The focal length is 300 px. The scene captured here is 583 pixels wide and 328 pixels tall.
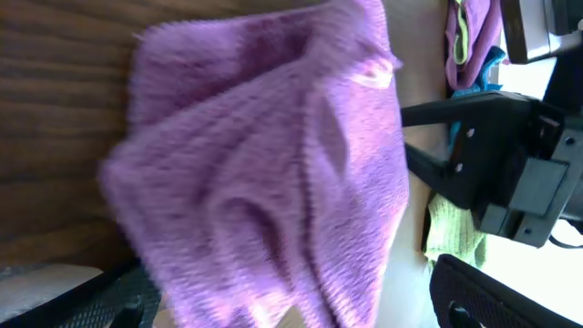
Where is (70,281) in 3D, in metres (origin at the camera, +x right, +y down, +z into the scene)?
(-0.061, 0.032, 0.080)

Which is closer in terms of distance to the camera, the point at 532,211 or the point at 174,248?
the point at 174,248

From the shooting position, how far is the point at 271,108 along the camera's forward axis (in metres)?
0.10

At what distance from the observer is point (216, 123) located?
0.09m

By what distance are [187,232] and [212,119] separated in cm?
3.5

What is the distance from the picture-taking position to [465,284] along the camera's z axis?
0.08 meters

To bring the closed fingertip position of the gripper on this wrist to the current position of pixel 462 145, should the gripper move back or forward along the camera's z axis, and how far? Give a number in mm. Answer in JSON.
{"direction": "forward", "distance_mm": 72}

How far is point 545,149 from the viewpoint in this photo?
0.14m

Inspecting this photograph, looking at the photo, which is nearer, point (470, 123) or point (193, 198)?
point (193, 198)

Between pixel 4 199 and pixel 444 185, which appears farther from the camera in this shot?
pixel 444 185

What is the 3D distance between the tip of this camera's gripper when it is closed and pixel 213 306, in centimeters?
2.7

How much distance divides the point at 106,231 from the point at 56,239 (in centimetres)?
1.2

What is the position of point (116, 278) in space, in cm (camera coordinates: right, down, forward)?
(-4.4, 2.8, 7.3)

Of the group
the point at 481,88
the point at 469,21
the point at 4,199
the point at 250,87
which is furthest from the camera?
the point at 481,88

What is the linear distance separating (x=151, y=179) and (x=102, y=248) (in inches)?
1.01

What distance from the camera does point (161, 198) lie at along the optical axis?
3.31 inches

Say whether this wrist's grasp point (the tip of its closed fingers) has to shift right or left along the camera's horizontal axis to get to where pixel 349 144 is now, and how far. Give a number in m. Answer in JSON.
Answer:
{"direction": "right", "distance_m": 0.022}

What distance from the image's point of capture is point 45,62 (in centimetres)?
7.2

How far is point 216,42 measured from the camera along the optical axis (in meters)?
0.10

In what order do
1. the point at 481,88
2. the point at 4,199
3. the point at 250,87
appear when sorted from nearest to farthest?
the point at 4,199 < the point at 250,87 < the point at 481,88

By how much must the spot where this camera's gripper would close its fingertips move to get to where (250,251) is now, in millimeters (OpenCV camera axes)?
(-13, -5, 1)

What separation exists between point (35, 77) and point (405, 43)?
0.883 feet

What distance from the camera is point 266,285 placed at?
0.10 m

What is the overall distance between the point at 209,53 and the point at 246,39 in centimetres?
1.7

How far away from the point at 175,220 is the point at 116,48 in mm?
52

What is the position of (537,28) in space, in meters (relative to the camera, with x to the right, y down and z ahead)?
(0.122, -0.068, 0.147)

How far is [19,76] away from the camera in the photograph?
2.71 inches
